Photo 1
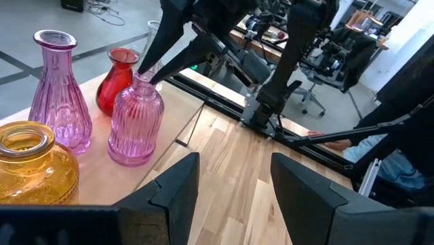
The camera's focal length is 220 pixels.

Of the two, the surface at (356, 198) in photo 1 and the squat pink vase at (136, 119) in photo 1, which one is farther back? squat pink vase at (136, 119) in photo 1
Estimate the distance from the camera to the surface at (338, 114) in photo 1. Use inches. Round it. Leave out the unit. 133
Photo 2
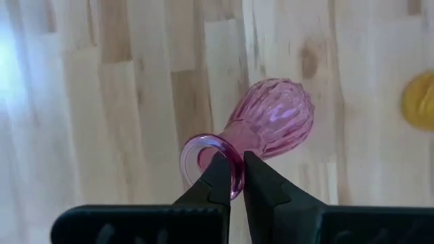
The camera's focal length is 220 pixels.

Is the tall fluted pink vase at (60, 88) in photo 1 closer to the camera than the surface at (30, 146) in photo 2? Yes.
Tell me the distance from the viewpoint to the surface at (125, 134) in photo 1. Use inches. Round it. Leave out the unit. 11
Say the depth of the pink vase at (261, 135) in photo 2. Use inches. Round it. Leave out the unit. 5
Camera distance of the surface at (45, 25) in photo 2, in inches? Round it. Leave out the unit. 10
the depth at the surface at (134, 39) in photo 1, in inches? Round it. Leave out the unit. 112
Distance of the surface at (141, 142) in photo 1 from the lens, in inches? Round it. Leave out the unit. 11
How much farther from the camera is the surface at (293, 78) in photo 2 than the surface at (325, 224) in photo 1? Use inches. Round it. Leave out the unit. 7
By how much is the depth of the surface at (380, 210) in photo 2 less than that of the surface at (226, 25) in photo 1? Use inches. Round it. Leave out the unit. 7
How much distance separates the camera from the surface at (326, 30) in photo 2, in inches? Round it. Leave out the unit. 9
